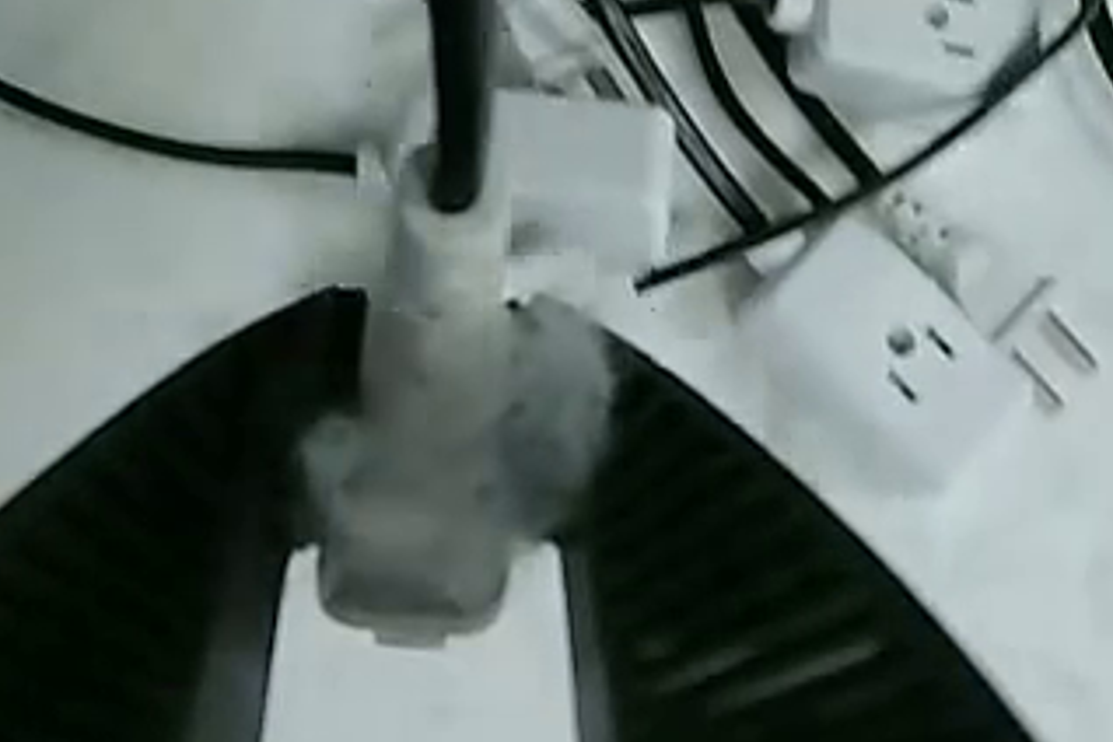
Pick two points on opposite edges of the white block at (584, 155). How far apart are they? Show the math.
Real size: about 2.8 cm
Endpoints: (574, 251), (591, 98)
Size in the image = sqrt((591 - 574)^2 + (251 - 98)^2) = 154 px
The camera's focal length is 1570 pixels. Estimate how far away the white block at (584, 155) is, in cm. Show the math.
Distance from the camera = focal length * real size / size in the image = 1570 * 2.8 / 154 = 28.5 cm
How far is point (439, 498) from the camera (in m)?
0.12
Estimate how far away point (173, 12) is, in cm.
30.0
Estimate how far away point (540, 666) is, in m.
0.28
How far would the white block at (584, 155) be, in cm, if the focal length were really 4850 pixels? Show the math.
Distance from the camera = focal length * real size / size in the image = 4850 * 2.8 / 154 = 88.2 cm
